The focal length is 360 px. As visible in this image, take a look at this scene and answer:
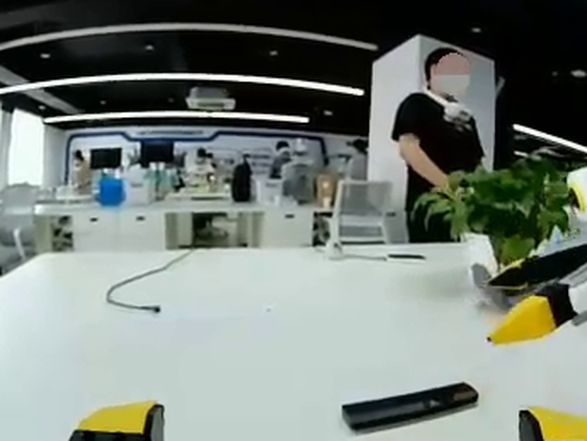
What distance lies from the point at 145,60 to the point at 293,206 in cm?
302.9

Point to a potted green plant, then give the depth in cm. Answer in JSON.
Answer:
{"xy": [512, 206], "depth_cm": 63.5}

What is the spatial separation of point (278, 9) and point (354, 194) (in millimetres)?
1900

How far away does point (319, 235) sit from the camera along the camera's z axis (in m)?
3.028

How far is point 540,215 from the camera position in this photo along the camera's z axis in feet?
2.004

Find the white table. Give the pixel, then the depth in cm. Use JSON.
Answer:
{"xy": [244, 355], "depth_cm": 45.9}

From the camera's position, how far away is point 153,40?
11.716 feet

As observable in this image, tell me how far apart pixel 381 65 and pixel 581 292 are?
4.075 metres

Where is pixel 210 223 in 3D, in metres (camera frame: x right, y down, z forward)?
(-1.215, 0.045, 5.149)

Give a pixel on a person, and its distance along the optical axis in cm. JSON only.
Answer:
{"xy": [438, 143], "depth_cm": 163.7}

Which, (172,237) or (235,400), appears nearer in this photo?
(235,400)

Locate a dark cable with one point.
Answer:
(135, 307)

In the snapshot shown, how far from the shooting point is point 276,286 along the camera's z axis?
30.42 inches

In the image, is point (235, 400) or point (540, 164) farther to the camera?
point (540, 164)

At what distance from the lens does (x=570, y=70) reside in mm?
2822

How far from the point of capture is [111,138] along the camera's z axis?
17.192ft

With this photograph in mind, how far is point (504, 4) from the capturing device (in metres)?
2.210

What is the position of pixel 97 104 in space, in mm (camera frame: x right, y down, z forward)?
(-3322, -1910, 5165)

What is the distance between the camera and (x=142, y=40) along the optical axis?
11.586ft

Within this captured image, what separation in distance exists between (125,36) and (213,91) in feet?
5.828

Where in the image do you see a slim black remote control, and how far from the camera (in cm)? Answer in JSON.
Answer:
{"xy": [412, 404], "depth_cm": 31.5}

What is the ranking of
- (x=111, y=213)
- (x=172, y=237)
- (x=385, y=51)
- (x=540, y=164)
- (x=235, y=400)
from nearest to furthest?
1. (x=235, y=400)
2. (x=540, y=164)
3. (x=111, y=213)
4. (x=172, y=237)
5. (x=385, y=51)
